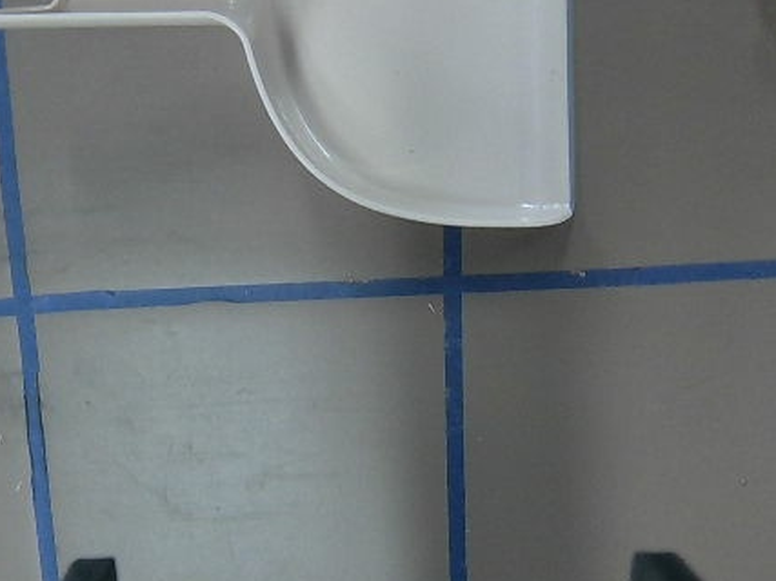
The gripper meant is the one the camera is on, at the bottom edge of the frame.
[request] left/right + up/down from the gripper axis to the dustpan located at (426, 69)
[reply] 4.0 centimetres right, 12.5 centimetres up
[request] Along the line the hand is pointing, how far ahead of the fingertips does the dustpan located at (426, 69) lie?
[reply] 31.3 centimetres
